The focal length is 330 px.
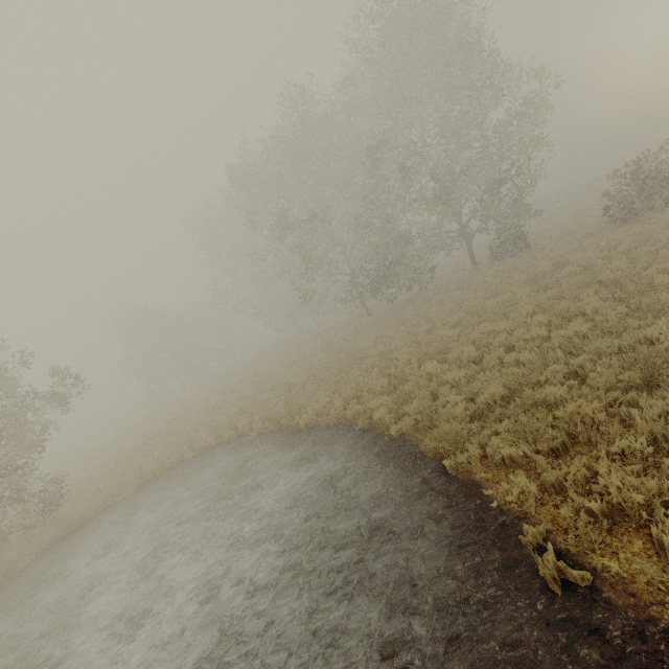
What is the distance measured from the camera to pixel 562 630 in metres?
3.49

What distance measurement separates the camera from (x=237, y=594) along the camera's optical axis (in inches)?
246

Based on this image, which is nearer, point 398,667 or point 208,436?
point 398,667

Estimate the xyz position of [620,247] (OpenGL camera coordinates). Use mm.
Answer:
(10871, 3319, -12719)

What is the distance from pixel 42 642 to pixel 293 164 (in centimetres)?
2424

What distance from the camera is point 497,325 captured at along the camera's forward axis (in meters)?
11.4

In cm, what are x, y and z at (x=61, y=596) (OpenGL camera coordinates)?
(-757, -725, -926)

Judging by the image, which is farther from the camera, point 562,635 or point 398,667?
point 398,667

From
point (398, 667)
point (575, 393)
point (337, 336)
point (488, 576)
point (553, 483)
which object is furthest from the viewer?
point (337, 336)

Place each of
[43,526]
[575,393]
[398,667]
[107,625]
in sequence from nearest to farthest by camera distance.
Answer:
[398,667]
[575,393]
[107,625]
[43,526]

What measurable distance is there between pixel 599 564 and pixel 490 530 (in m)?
1.33

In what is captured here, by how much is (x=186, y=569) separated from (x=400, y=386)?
738cm

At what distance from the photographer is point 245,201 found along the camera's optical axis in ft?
82.2

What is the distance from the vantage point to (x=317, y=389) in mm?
15398

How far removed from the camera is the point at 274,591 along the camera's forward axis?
5.89 metres

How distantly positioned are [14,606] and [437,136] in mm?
27856

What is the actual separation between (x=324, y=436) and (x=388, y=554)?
18.1 feet

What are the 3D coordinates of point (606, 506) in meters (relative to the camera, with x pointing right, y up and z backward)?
(3.43, -2.17, -4.21)

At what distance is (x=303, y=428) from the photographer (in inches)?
467

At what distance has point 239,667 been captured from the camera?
4883mm

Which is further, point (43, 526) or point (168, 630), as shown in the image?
point (43, 526)

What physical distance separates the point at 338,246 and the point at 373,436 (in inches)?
745
